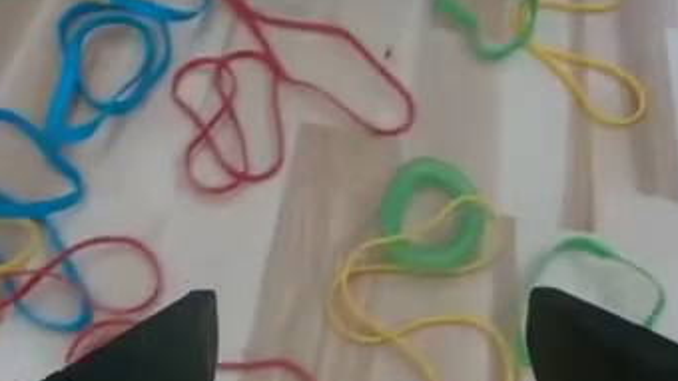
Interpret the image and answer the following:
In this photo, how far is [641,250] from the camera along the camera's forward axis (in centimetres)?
27.8

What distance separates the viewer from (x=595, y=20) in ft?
1.132

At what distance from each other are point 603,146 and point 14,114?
26.1 centimetres

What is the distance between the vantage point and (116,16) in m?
0.297

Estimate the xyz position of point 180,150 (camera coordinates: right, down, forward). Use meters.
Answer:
(-0.067, -0.017, 0.271)

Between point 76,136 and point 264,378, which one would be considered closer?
point 264,378

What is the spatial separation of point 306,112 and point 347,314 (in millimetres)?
95

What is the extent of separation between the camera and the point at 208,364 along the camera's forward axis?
0.096 meters

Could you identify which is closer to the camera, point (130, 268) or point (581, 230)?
point (130, 268)

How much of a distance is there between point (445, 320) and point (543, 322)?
150 millimetres

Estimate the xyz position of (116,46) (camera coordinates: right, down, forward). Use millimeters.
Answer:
(-102, -66, 293)

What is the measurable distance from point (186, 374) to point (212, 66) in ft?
0.748

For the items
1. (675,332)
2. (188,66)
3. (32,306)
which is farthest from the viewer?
(188,66)

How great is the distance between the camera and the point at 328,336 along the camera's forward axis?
0.240 meters

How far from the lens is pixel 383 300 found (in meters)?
0.250

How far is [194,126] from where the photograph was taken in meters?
0.277

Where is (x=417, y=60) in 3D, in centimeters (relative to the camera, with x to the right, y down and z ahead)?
(3.8, -6.2, 31.4)

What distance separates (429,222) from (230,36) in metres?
0.129

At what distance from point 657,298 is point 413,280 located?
0.102 m

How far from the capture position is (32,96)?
0.898 ft

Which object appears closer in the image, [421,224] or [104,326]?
[104,326]

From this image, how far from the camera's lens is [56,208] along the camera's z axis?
248 millimetres

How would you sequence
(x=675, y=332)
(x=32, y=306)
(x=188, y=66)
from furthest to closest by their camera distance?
1. (x=188, y=66)
2. (x=675, y=332)
3. (x=32, y=306)
